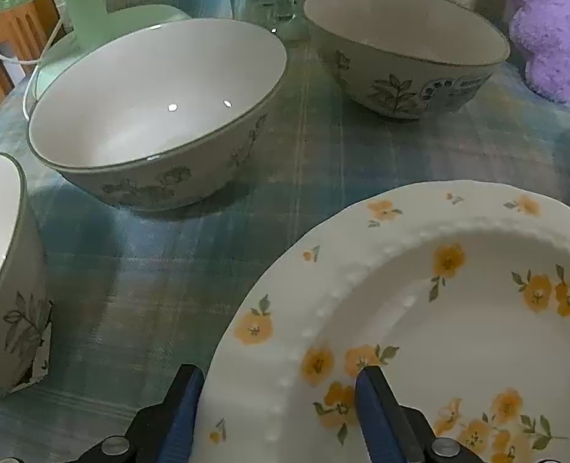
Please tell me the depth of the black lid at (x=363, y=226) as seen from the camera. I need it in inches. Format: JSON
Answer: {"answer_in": null}
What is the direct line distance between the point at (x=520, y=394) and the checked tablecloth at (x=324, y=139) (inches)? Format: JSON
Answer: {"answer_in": 6.8}
